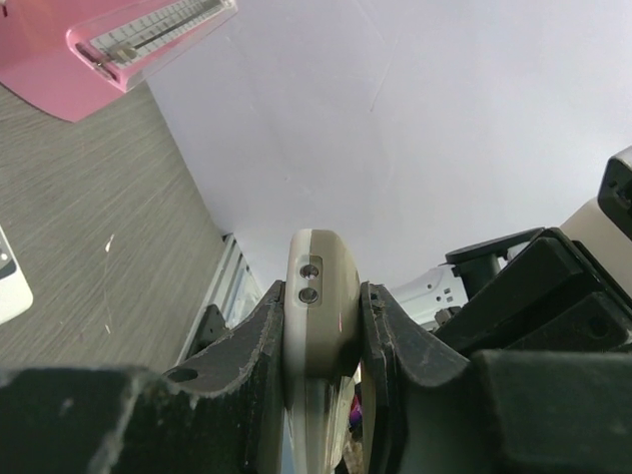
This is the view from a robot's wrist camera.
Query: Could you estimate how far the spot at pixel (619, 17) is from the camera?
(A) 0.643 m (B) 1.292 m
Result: (A)
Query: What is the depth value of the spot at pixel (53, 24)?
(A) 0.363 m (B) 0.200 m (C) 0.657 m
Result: (A)
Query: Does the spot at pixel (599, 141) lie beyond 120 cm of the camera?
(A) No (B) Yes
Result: (A)
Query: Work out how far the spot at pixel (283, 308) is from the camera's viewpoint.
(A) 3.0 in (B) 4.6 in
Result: (B)
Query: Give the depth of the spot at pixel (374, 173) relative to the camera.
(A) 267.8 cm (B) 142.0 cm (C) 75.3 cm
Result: (C)
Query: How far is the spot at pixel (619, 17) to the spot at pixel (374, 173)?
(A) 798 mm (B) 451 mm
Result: (B)
